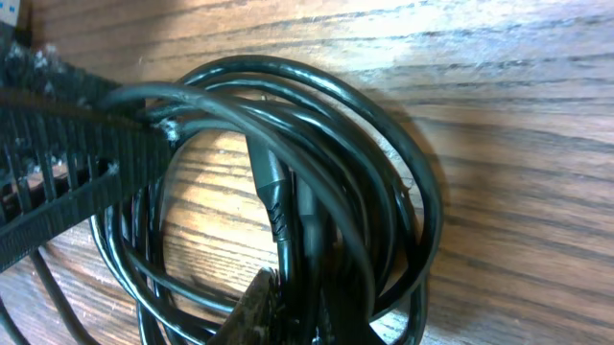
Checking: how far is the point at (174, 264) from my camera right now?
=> Roughly 12.8 cm.
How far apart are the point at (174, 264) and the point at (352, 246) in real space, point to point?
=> Roughly 8.5 cm.
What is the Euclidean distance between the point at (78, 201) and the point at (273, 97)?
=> Roughly 6.1 cm.
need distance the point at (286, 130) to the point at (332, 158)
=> Roughly 1.5 cm.
